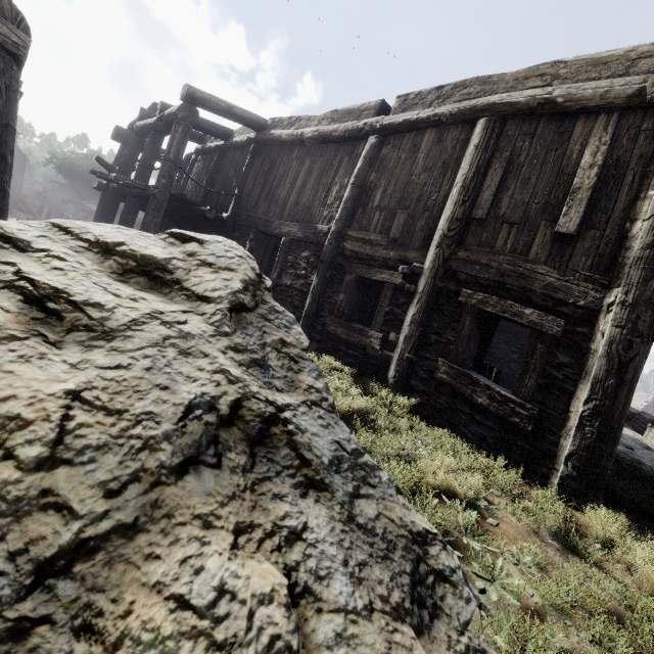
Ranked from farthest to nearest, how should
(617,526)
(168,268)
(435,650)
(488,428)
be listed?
1. (488,428)
2. (617,526)
3. (168,268)
4. (435,650)

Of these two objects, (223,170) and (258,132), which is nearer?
(258,132)

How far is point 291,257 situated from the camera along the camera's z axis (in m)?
7.83

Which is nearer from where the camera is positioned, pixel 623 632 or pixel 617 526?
pixel 623 632

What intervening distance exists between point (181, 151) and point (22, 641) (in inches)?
403

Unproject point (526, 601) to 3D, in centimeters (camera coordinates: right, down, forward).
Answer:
(126, 173, 206)

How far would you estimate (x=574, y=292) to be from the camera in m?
4.04

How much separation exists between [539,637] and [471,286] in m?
4.11

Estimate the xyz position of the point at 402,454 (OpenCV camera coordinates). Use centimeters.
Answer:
(80, 136, 349)

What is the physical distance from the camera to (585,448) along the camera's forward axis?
369 cm

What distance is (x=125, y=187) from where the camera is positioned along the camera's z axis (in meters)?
10.7

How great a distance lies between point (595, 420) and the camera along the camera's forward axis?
3674mm

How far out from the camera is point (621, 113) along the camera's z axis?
411 centimetres

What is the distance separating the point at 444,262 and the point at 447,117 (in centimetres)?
268

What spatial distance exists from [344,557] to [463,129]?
258 inches

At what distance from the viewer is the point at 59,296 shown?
3.45ft

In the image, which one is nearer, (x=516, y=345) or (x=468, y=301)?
(x=468, y=301)

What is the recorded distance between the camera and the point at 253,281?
158 cm

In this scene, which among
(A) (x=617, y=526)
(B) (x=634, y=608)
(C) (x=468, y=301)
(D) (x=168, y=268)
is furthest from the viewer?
(C) (x=468, y=301)

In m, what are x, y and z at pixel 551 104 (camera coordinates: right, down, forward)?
(3.17, -3.14, 4.62)

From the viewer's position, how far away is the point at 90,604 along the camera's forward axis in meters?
0.56

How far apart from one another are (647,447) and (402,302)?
12.0m

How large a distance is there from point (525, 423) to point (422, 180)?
170 inches
